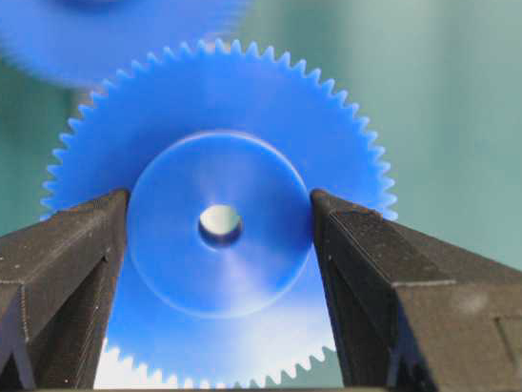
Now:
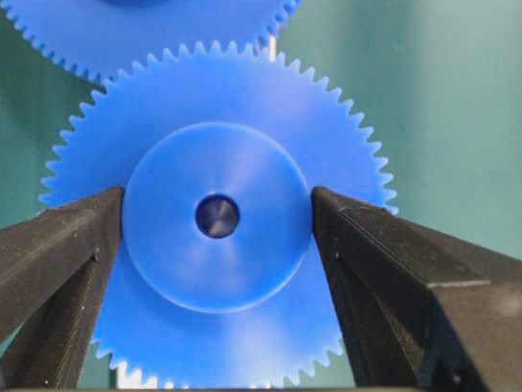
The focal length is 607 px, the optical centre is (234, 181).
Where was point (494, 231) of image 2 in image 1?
hidden
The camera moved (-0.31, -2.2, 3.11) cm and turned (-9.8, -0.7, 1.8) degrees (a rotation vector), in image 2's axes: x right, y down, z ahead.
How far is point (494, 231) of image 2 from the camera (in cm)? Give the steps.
Same point in image 1: hidden, so can't triangulate
Depth by eye ~ 23.4 cm
